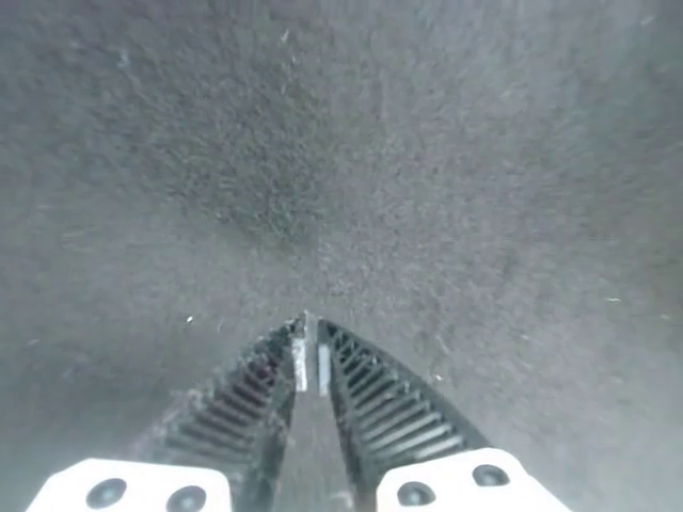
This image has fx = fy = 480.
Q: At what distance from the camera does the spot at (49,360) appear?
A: ~15.4 centimeters.
